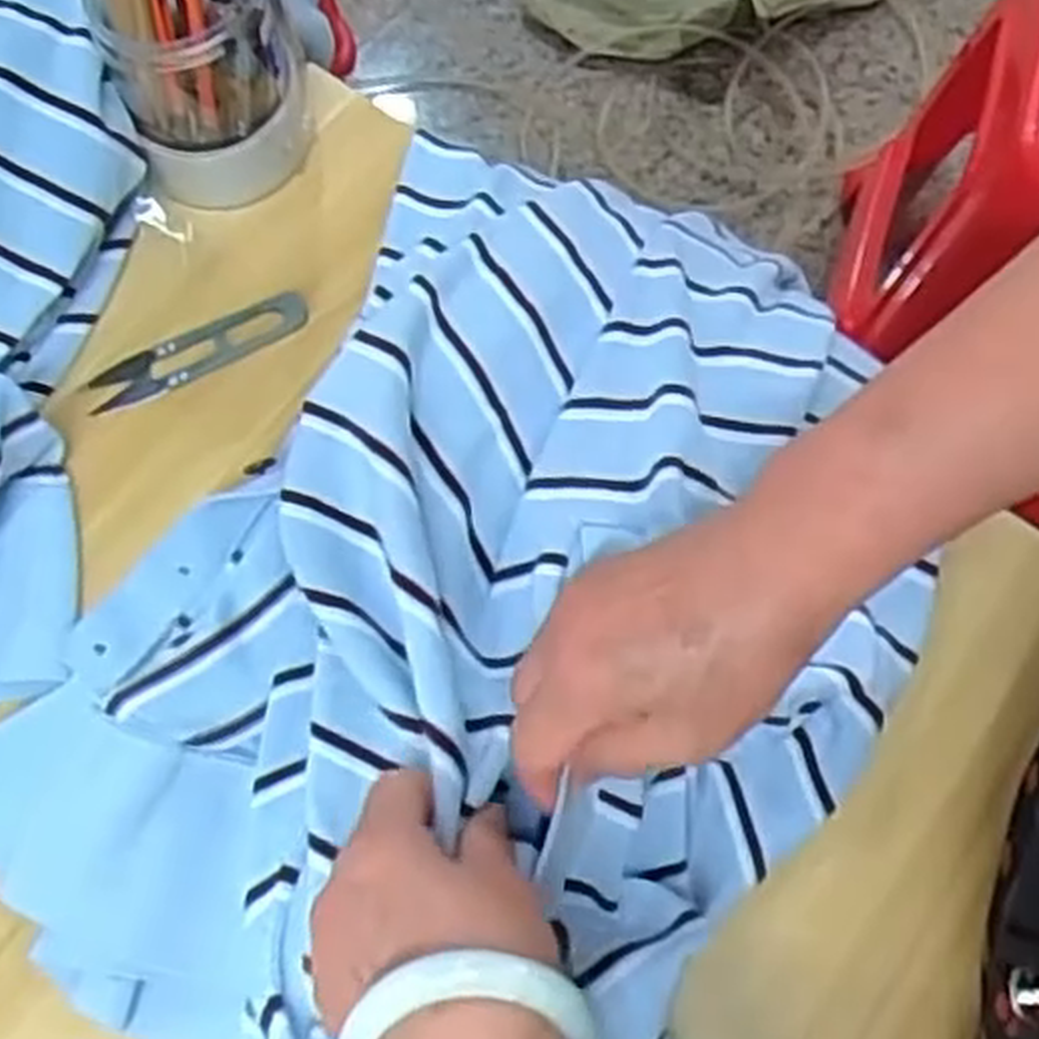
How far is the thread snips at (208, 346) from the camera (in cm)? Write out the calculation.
Edges: (95, 402), (307, 302)
Actual size ≈ 10.5 cm
Apparent size = √((307 - 95)² + (402 - 302)²) = 234 px
Focal length ≈ 1260 px
Distance from the camera = focal length · actual size / apparent size = 1260 · 10.5 / 234 = 56.5 cm
